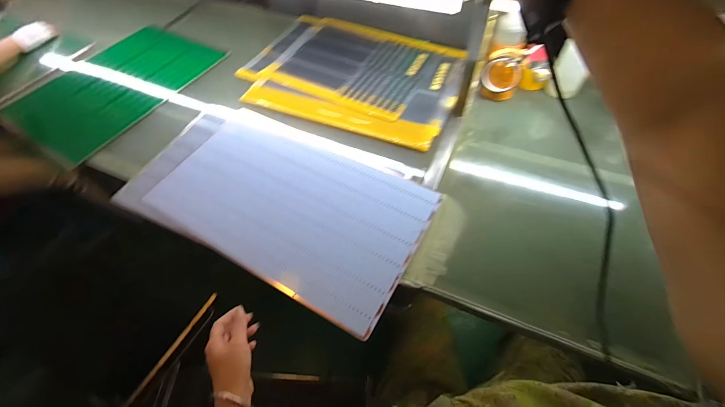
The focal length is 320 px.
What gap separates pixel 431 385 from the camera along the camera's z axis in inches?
23.13

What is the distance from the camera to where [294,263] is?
0.62 m

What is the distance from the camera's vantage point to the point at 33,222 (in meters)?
1.16

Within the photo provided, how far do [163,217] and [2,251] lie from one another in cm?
94.5

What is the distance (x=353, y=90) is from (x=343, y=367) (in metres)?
0.89

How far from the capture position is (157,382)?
95.1 cm

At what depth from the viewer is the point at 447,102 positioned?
2.795 feet

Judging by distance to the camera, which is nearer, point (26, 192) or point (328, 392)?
point (328, 392)

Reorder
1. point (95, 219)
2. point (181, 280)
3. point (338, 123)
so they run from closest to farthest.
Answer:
point (338, 123) → point (95, 219) → point (181, 280)

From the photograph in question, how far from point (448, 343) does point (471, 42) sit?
648 mm

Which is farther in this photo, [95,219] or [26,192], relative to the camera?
[95,219]

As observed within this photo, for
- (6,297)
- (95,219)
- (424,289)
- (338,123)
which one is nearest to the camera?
(424,289)

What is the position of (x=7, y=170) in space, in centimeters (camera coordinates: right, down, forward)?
(-120.1, -11.1, 107.1)

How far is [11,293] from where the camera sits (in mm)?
1134

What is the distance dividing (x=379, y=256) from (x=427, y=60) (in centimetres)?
64.4

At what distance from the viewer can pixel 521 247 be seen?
82.9 cm

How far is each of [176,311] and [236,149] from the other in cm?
109.1

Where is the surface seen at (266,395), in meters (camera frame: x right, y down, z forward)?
(-0.291, 0.584, 0.965)

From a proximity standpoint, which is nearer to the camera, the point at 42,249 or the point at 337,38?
the point at 337,38

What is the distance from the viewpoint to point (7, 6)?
1223mm

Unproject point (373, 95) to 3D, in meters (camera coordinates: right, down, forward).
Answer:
(0.029, -0.301, 0.877)

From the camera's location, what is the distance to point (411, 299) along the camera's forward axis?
71.8 centimetres

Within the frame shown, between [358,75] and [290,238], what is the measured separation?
55.0 centimetres
